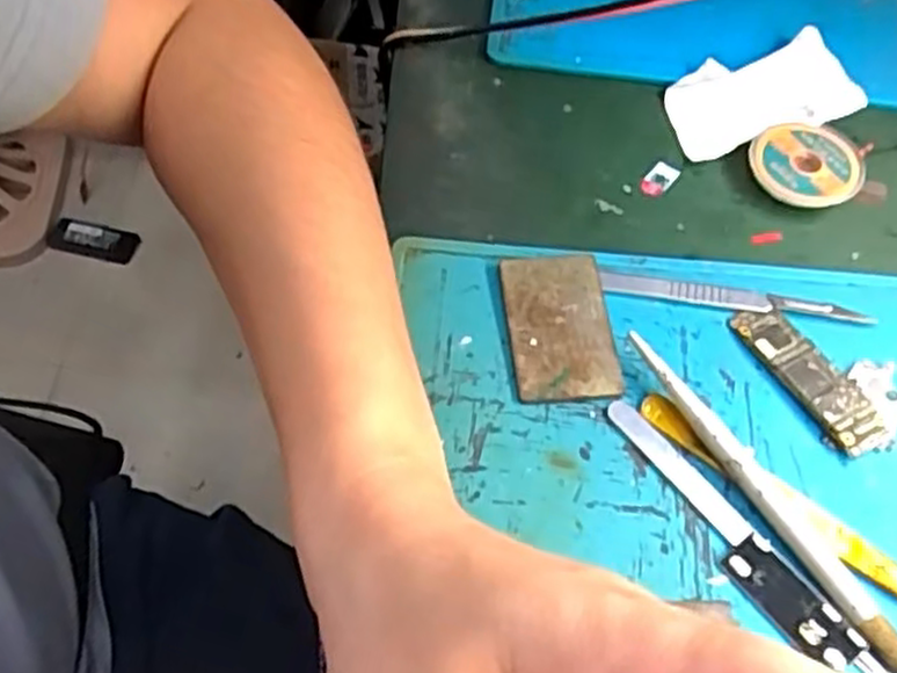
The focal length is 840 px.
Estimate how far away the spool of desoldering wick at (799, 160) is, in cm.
34.8
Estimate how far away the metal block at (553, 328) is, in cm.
30.3
